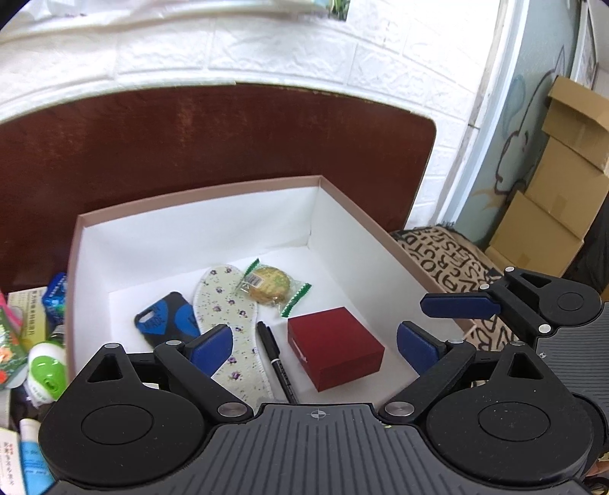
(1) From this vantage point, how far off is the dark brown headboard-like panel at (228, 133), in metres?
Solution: approximately 0.275 metres
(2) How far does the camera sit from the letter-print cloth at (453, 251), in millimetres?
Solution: approximately 529 millimetres
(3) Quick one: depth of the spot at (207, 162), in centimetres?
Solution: approximately 28.2 centimetres
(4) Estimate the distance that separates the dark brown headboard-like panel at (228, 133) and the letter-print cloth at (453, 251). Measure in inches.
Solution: approximately 18.4 inches
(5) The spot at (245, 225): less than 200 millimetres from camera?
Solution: no
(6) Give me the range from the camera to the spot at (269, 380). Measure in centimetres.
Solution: approximately 25.9 centimetres
